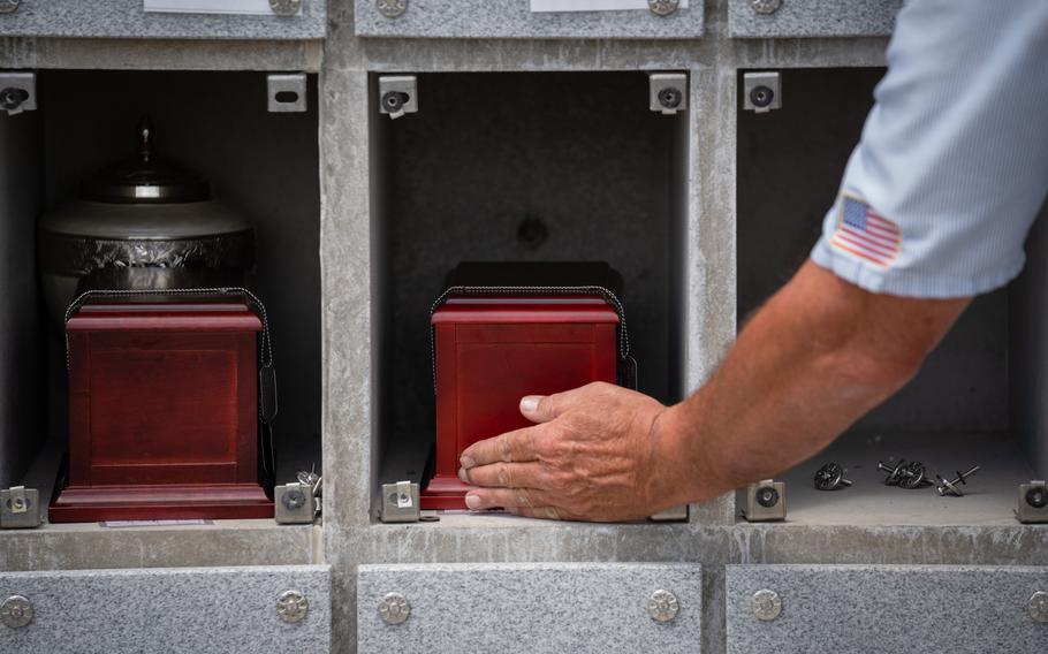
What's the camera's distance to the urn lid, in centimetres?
202 centimeters.
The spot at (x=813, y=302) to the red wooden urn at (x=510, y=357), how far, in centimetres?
56 centimeters.
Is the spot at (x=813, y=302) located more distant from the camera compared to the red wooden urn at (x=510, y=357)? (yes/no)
No.
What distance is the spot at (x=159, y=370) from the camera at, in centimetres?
188 centimeters.
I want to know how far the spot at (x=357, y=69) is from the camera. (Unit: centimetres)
181 centimeters.
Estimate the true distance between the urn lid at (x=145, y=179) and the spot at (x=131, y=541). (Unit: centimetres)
37 centimeters.
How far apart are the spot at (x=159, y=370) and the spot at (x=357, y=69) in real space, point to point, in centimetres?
32 centimeters.
